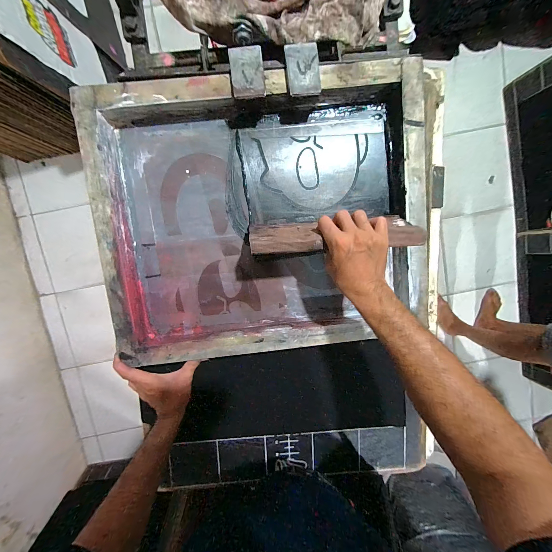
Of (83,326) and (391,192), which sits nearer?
(391,192)

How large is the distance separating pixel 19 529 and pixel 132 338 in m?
1.397

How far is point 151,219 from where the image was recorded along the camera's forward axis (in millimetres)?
436

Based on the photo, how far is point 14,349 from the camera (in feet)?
3.586

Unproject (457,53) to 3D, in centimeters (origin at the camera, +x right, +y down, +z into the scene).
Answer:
(84.3, -103.3, 109.0)

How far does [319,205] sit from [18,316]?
1.510 m

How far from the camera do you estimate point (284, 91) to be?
0.388 meters

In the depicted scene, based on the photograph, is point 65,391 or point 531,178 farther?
point 65,391

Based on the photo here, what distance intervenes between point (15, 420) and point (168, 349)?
1266 mm

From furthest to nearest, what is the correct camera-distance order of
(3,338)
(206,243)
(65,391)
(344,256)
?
(65,391)
(3,338)
(206,243)
(344,256)

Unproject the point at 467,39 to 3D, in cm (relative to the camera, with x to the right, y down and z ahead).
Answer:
(86.6, -107.1, 106.1)

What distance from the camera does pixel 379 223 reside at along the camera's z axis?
33.9 centimetres

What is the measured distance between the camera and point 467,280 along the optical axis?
1226mm

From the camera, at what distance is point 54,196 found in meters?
1.184

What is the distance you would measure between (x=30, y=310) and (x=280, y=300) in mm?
1428

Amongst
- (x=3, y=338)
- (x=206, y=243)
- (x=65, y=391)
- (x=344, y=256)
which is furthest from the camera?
(x=65, y=391)

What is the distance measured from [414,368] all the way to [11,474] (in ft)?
5.473

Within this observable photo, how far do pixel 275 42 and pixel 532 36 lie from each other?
1498 mm

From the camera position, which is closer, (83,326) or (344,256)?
(344,256)

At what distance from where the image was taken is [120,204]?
0.411 meters

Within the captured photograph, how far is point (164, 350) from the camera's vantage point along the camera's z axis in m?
0.430

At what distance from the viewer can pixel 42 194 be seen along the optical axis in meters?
1.161

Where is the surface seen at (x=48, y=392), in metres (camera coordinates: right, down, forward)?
(-1.166, 0.594, 1.201)
